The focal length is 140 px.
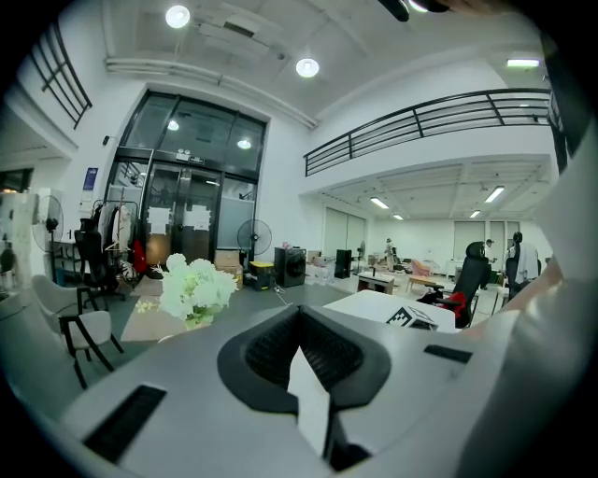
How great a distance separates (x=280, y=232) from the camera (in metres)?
4.11

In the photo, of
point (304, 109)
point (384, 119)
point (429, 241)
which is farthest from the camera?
point (429, 241)

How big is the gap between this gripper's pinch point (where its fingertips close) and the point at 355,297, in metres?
0.87

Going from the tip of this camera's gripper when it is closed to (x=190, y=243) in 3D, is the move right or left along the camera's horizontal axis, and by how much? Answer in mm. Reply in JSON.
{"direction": "left", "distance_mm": 2565}

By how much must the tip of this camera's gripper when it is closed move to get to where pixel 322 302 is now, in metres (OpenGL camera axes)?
(0.485, -1.247, -2.581)

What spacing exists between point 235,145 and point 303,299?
4.43 metres

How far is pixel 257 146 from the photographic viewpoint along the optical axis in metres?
3.90

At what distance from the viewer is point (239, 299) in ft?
7.64

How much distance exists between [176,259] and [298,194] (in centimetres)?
445.8

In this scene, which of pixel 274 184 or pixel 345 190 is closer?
pixel 274 184

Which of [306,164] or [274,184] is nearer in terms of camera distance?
[274,184]

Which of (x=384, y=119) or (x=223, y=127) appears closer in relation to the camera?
(x=384, y=119)

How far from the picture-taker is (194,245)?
2946 millimetres

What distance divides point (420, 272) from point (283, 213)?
5.04m

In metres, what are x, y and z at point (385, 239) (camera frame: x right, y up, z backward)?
(5.198, -0.101, -7.689)

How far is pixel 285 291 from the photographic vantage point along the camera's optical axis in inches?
116.49

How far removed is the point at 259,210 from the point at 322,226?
8.305 feet

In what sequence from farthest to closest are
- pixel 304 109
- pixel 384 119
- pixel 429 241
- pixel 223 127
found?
pixel 429 241, pixel 304 109, pixel 223 127, pixel 384 119

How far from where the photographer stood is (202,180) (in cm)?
297.4

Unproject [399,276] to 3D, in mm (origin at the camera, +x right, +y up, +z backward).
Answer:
(4235, -1642, -5099)

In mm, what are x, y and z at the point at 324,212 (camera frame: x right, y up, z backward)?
(1000, 970, -5283)

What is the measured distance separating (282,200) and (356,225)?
4.69m

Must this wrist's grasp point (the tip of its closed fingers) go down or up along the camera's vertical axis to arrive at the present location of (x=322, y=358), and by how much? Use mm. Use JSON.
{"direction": "down", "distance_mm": 103}

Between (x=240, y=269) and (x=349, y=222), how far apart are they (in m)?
5.64

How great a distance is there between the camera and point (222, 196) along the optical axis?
3343 mm

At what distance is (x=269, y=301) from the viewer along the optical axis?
2433mm

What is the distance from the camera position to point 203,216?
3048 mm
